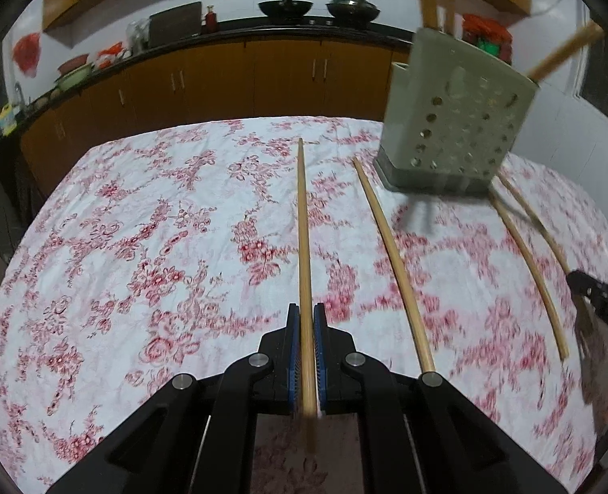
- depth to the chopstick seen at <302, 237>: 16.4 centimeters
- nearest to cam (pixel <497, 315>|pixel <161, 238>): Pixel <497, 315>
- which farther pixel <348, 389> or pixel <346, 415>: Pixel <346, 415>
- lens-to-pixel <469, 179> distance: 19.8 centimeters
